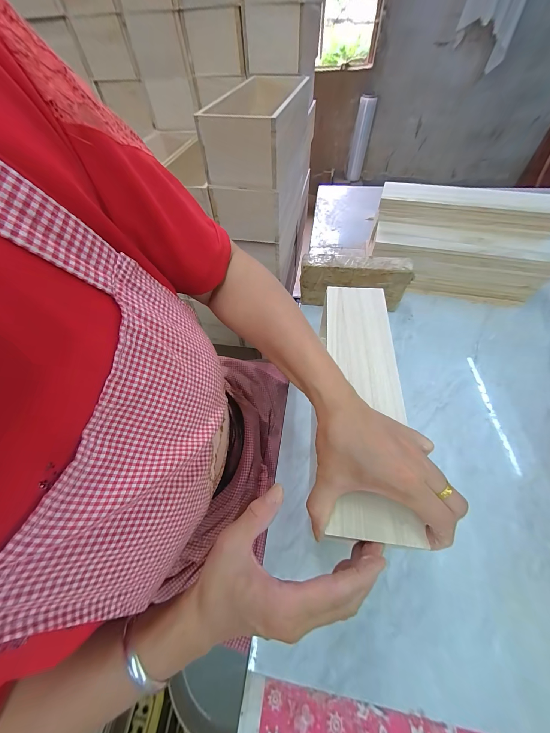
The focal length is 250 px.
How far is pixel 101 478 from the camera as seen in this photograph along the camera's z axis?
0.516 feet

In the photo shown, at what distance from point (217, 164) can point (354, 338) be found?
0.364 meters

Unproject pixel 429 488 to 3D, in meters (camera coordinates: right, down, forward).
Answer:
(0.124, 0.097, 0.201)

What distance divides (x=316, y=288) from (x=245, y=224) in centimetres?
18.4

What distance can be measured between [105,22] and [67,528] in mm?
941

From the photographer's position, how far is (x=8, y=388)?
12.1 cm

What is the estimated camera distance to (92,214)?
153 millimetres

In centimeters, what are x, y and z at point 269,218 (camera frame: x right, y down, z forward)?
(-1.1, -27.2, 46.2)

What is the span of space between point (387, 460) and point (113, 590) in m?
0.212

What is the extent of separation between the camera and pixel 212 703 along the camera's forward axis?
0.476 metres

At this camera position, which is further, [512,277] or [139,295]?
[512,277]

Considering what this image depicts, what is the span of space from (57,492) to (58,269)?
12.2cm

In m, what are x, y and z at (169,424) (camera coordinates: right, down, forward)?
(-0.081, 0.044, 0.193)

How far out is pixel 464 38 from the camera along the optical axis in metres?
1.454

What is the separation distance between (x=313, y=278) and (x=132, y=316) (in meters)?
0.408

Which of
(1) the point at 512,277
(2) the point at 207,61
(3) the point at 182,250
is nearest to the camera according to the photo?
(3) the point at 182,250

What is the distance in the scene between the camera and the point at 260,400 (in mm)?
569

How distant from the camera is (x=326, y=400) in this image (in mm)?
226

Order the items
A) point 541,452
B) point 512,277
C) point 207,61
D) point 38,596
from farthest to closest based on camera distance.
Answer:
point 207,61
point 512,277
point 541,452
point 38,596

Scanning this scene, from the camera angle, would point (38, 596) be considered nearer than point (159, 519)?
Yes

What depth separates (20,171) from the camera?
12.5 centimetres

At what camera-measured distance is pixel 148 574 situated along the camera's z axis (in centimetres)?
18.5
